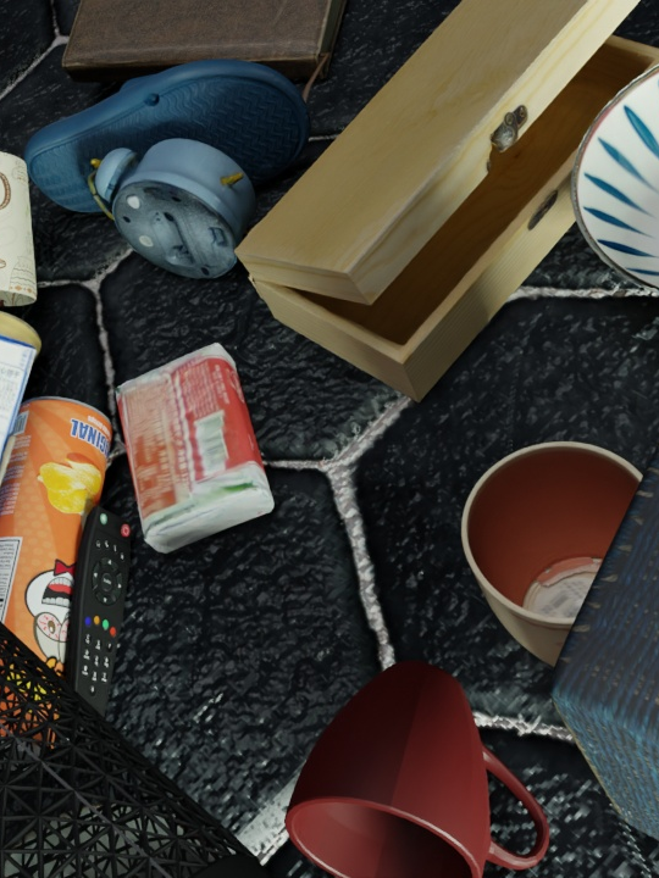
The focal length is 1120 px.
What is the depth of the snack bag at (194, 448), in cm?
67.2
